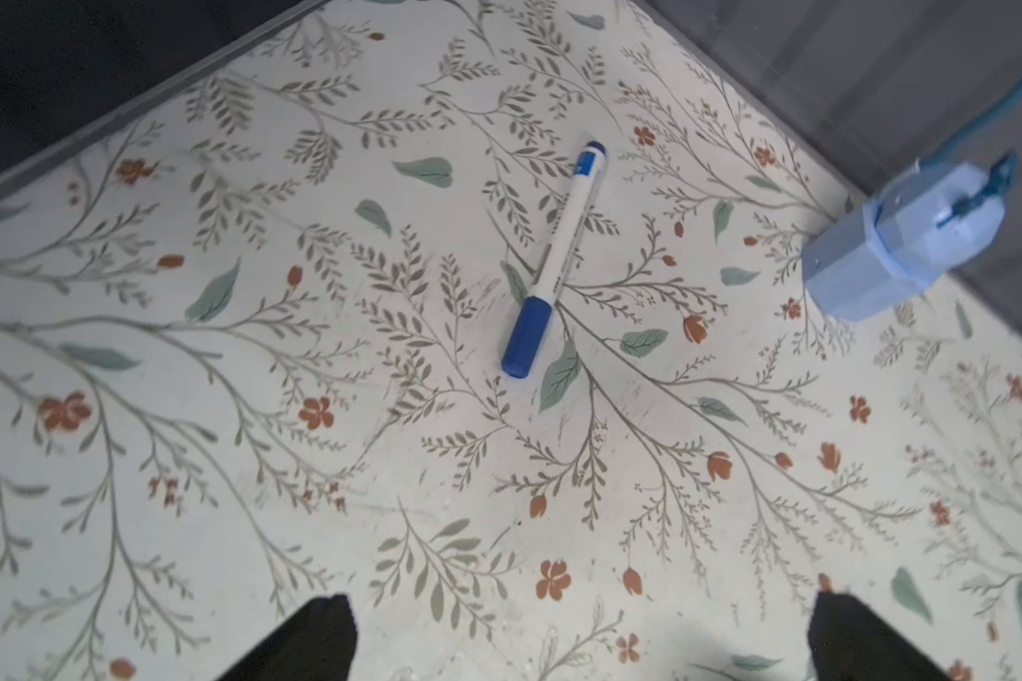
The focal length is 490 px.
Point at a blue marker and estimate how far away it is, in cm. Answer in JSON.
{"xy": [525, 342], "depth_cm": 24.1}
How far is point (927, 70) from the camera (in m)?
0.318
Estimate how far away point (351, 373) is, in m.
0.226
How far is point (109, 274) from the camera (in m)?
0.211
